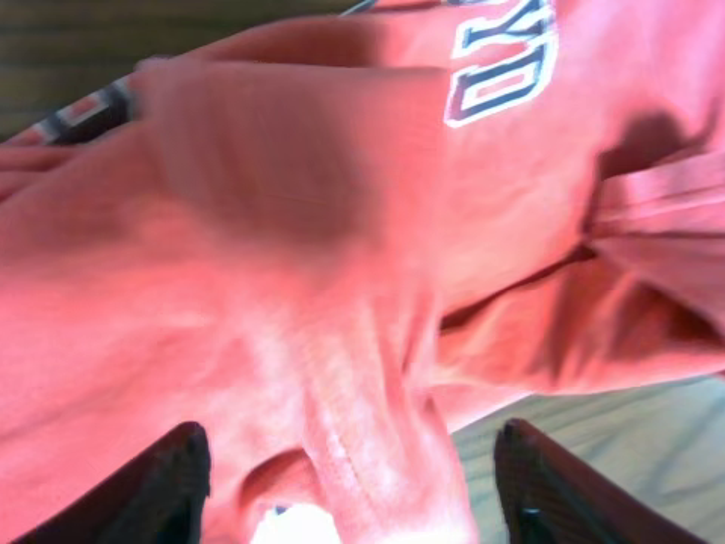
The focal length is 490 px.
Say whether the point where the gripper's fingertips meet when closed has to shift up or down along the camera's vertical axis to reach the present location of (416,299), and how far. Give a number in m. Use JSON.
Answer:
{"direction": "up", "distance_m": 0.025}

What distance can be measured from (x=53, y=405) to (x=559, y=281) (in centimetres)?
19.0

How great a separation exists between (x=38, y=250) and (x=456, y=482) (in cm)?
15.3

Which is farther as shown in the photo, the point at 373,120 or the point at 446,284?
the point at 446,284

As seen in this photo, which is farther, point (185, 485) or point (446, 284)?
point (446, 284)

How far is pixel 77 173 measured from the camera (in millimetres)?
138

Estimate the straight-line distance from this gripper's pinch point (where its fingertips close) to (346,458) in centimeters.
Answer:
7.4

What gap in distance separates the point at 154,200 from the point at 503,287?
0.462 feet

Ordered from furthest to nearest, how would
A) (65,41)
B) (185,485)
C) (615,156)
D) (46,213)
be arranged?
(615,156) > (65,41) > (46,213) > (185,485)

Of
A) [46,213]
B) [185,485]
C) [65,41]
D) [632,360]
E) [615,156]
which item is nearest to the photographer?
[185,485]

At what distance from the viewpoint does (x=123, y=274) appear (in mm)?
140

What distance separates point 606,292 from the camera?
0.644 ft

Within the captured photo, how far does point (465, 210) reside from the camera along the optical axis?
0.197 meters

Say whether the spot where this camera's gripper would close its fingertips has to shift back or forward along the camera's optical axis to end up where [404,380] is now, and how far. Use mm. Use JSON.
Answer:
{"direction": "forward", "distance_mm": 68}

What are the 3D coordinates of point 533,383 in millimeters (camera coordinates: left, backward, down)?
(-70, -202, 46)

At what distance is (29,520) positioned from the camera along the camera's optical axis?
14.6 centimetres

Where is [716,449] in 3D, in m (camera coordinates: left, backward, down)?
(-0.206, -0.286, 0.104)

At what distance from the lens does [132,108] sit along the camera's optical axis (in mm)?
160

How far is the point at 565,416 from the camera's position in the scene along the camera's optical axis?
0.245m

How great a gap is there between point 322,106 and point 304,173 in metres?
0.019

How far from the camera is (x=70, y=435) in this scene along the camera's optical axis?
144mm

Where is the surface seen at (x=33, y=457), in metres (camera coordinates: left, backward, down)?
(0.097, -0.142, 0.055)

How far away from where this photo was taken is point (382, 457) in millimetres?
164

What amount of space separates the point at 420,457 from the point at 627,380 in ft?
0.280

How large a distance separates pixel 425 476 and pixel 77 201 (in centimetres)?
14.0

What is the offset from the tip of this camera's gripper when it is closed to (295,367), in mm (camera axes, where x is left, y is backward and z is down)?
(19, -59, -4)
